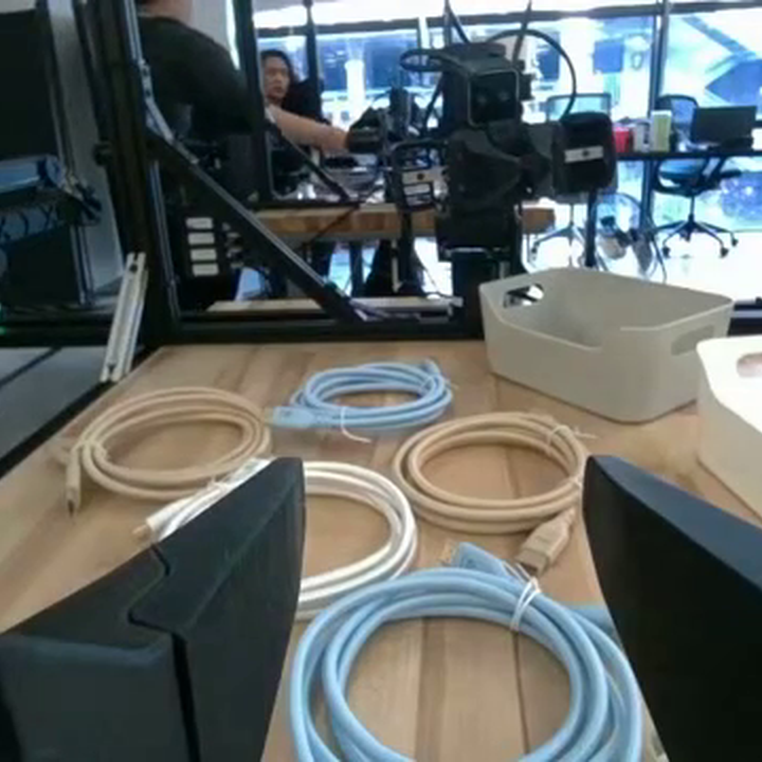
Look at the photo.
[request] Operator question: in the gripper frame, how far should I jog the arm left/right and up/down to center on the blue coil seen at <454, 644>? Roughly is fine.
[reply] right: 0.02m / down: 0.18m
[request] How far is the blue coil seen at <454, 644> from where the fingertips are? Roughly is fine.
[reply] 0.24m
